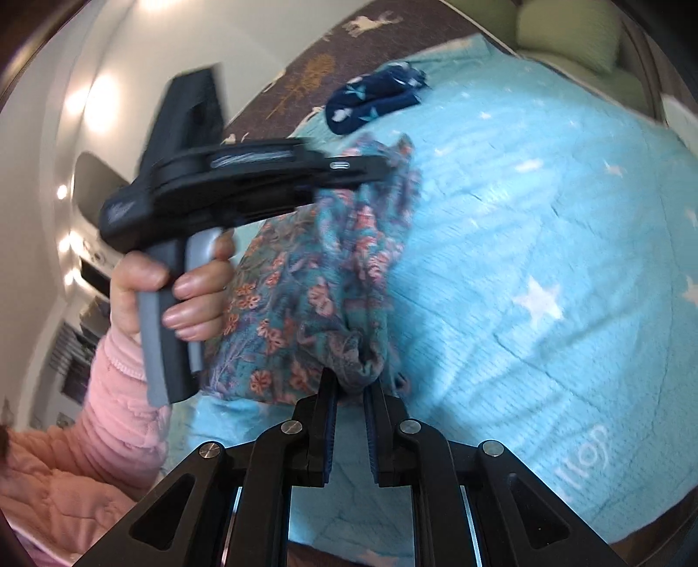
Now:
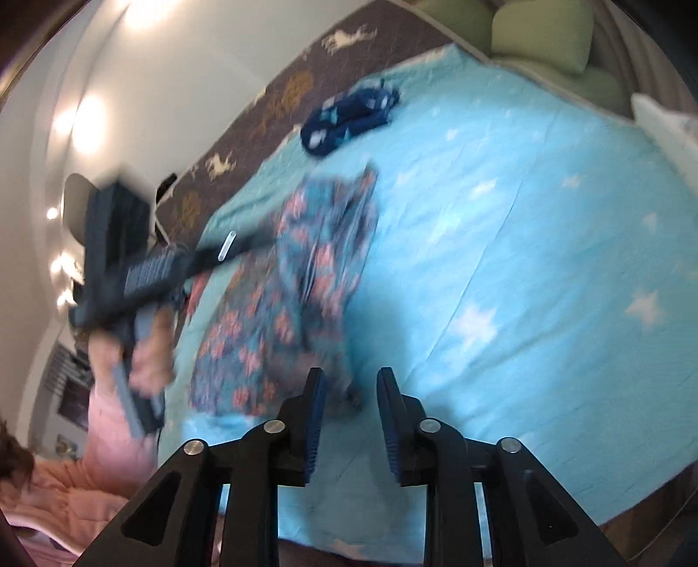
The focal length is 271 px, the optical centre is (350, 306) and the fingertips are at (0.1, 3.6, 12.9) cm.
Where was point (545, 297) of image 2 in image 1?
[608, 277]
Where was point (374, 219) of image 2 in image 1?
[416, 187]
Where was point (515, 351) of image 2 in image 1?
[585, 331]
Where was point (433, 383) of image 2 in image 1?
[501, 362]
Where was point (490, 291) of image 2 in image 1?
[551, 266]
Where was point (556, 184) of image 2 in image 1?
[600, 170]
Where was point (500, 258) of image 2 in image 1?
[556, 235]
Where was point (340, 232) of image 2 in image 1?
[382, 196]
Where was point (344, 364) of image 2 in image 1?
[389, 340]
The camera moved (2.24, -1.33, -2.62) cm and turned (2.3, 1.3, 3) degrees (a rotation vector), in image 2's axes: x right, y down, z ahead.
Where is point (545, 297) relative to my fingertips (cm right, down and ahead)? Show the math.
Same point in image 1: (608, 277)
Lens distortion: too large to triangulate
Depth ~ 12.1 cm
Right of the camera ~ 10.7 cm
Down from the camera ~ -0.5 cm
Offset = (right, down, depth) - fingertips = (10.7, -0.5, 12.1) - (0.1, 3.6, 12.9) = (10.6, -4.1, -0.8) cm
Between the fingers? no
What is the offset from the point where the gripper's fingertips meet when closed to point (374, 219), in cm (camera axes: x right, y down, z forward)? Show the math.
Same point in image 1: (416, 187)
Lens distortion: too large to triangulate
Depth ~ 24.4 cm
Right of the camera ~ 2.3 cm
Down from the camera ~ -8.3 cm
Offset = (right, down, depth) - fingertips = (2.3, -8.3, 24.4) - (0.1, 3.6, 12.9) = (2.2, -11.9, 11.5) cm
Between the fingers? no
